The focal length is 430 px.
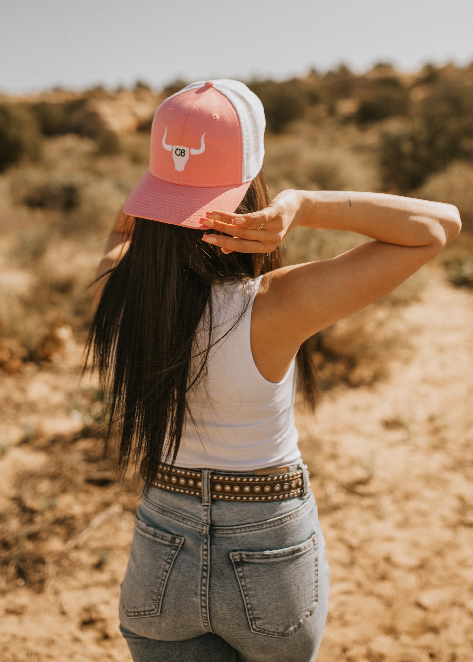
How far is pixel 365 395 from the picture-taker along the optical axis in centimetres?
381

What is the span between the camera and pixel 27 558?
7.36 feet

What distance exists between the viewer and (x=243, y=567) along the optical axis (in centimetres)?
88

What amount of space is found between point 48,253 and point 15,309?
58.5 inches

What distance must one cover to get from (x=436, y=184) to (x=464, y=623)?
8.42 meters

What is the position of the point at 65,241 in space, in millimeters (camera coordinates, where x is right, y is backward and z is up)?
(-2513, -6340, 1324)

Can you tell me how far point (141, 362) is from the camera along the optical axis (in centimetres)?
97

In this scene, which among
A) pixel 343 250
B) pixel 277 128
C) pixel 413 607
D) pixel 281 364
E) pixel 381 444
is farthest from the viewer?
pixel 277 128

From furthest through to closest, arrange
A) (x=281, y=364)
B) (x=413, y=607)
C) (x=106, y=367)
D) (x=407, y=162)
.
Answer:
(x=407, y=162) → (x=413, y=607) → (x=106, y=367) → (x=281, y=364)

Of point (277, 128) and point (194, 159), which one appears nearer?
point (194, 159)

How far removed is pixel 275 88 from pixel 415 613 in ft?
79.2

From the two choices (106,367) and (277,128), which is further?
(277,128)

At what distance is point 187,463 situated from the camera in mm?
962

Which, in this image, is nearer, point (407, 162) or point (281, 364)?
point (281, 364)

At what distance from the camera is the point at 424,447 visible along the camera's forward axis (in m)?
3.18

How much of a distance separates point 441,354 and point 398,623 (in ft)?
9.93

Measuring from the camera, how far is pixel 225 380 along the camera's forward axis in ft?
2.90

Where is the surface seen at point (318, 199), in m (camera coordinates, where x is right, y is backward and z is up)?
(0.20, -1.06, 0.32)

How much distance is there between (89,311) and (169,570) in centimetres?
428

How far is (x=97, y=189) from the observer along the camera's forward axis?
7902mm

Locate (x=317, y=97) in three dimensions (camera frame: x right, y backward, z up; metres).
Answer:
(4.41, -23.62, 12.82)

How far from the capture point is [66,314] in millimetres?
4844

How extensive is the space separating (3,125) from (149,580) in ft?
52.3
